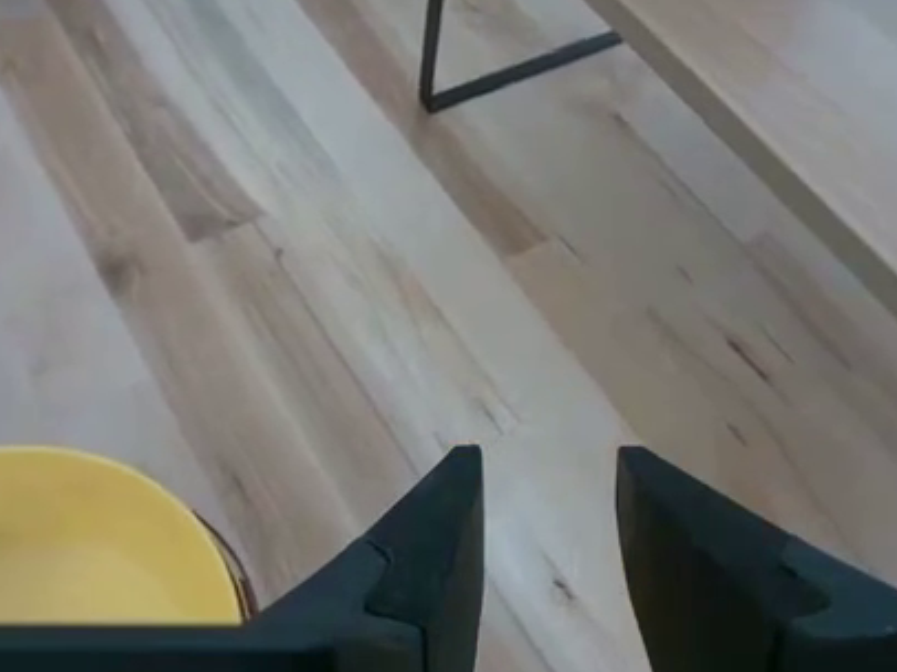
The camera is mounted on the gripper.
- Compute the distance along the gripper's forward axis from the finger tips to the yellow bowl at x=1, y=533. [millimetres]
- Around 76 mm forward.
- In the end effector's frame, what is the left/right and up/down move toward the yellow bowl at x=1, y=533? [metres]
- Move 0.148 m left and 0.066 m down.
